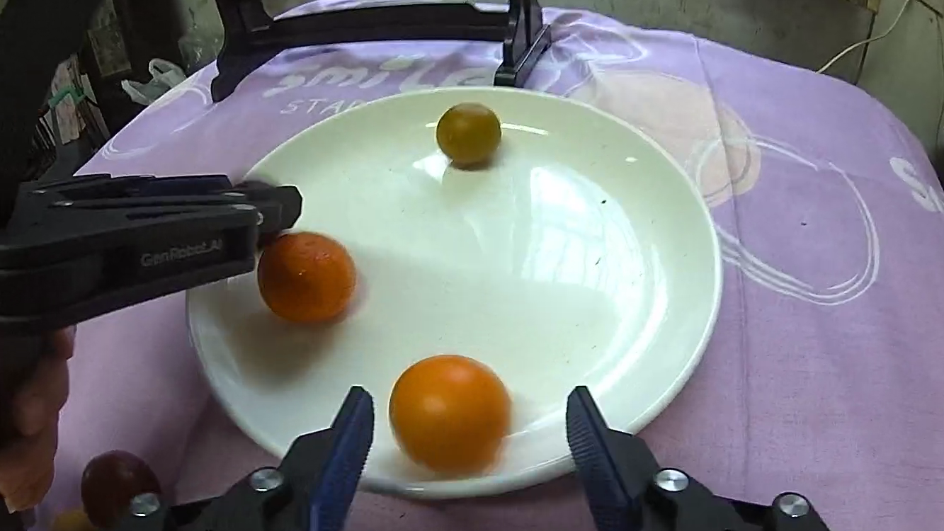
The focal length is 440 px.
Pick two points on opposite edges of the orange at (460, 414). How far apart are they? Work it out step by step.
Real size ~ 3.9 cm
Edge pixels: (389, 414), (510, 414)
Apparent size = 510 - 389 = 121 px
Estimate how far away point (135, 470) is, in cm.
13.0
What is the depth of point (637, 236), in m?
0.213
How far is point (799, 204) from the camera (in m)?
0.218
